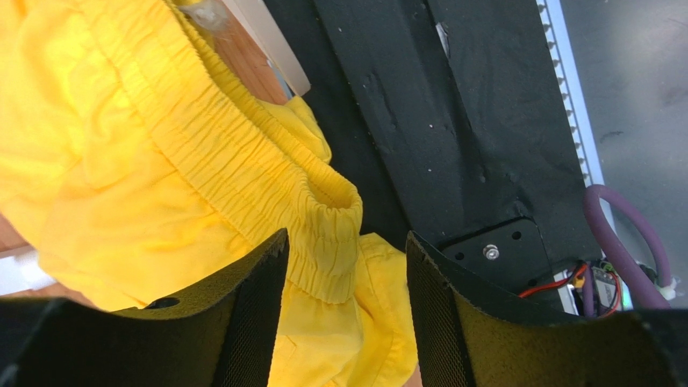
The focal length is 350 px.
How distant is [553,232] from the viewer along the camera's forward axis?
23.9cm

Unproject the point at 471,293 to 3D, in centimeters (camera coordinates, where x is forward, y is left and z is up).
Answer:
(8.4, -3.0, -2.3)

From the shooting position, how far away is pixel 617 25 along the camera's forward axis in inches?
7.78

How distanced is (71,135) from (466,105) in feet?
0.79

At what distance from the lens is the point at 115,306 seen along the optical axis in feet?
0.79

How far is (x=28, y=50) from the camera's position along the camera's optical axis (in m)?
0.19

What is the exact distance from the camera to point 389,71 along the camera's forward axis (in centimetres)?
21.5

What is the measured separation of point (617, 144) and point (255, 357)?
0.802 ft

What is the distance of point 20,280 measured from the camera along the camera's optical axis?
259 mm

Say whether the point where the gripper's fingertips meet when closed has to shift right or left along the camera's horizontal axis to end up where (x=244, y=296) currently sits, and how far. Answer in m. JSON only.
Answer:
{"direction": "left", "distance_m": 0.026}

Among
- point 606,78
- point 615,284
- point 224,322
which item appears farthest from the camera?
point 615,284

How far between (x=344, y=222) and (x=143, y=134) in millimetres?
115

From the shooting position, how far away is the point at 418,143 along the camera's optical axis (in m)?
0.23

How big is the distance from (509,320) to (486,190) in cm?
18.5

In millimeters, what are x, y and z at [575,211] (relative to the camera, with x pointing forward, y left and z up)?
(234, -153, -10)

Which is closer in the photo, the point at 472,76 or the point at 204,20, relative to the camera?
the point at 204,20

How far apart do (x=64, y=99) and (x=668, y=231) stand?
1.284 feet

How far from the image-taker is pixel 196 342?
0.200 feet

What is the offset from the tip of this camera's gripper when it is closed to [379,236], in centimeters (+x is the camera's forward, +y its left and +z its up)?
(10.4, -2.3, -1.0)

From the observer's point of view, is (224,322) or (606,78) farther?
(606,78)

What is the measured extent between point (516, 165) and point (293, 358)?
18.8 centimetres

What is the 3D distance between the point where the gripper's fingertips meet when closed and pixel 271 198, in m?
0.05

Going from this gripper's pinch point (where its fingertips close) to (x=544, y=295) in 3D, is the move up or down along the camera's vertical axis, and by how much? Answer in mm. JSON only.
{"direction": "down", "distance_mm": 52}

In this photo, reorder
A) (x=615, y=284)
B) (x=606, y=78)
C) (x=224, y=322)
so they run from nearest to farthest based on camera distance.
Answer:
(x=224, y=322)
(x=606, y=78)
(x=615, y=284)

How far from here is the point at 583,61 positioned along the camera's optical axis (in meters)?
0.20

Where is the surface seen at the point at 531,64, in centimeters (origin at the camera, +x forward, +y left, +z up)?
(20.6, -10.9, 7.9)
